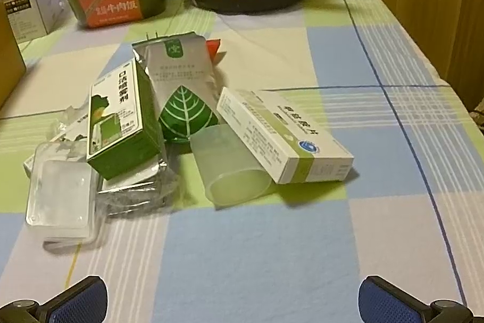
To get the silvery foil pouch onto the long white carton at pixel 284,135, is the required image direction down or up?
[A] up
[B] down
[B]

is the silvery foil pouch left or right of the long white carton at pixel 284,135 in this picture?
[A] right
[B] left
[B]

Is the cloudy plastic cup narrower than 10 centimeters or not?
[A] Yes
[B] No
[A]

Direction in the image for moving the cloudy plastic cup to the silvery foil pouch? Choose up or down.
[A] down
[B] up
[B]

